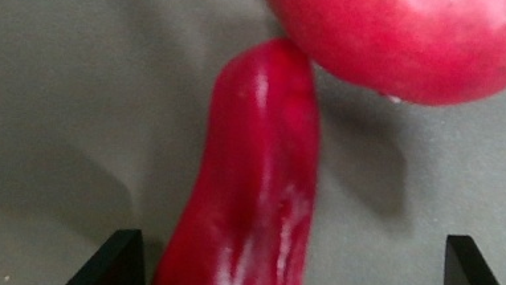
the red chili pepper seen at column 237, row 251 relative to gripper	left by 1 cm, up by 2 cm, back by 3 cm
